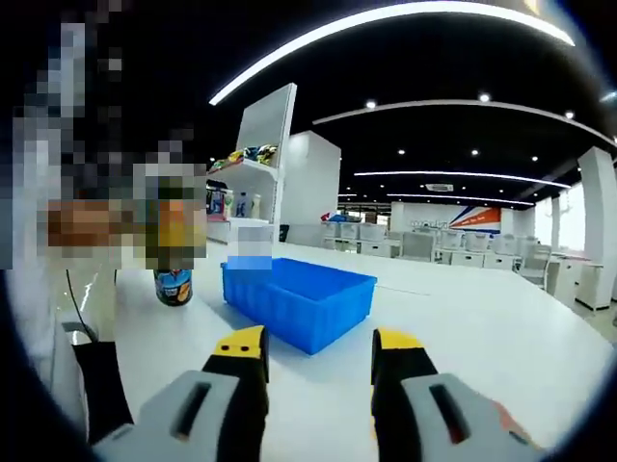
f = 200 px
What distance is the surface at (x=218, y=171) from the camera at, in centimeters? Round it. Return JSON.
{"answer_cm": 136}
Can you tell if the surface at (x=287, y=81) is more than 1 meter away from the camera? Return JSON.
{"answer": true}
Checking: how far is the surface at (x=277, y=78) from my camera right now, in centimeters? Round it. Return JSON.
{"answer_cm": 220}
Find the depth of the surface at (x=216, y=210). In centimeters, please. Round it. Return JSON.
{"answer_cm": 129}
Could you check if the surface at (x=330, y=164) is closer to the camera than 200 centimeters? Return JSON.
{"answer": false}
